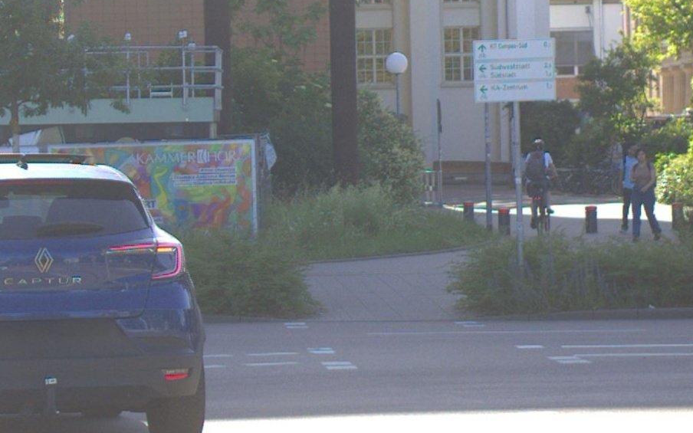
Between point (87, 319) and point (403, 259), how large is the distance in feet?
91.9

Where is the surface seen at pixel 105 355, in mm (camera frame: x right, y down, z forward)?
(-1188, 677, 12911)

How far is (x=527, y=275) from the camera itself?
105 ft

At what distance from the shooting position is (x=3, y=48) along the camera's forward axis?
33168mm

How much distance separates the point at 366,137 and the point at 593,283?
18789mm

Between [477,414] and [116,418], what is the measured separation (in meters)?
3.01

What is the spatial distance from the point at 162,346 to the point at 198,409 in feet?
1.52

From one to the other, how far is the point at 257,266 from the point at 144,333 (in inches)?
775

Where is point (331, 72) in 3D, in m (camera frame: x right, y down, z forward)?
(-0.35, -3.28, 60.12)

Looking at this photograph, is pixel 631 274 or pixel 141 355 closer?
pixel 141 355

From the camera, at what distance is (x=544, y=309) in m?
31.7

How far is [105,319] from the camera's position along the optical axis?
511 inches

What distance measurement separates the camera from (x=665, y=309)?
31.4 m

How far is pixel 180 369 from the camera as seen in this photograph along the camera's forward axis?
13.1m

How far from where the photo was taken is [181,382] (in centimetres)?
1309

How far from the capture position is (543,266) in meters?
32.0

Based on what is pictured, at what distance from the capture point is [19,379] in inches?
506

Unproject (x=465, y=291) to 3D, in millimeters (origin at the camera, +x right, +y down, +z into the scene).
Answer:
(1596, 997, 35295)

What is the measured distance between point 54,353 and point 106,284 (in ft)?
1.39
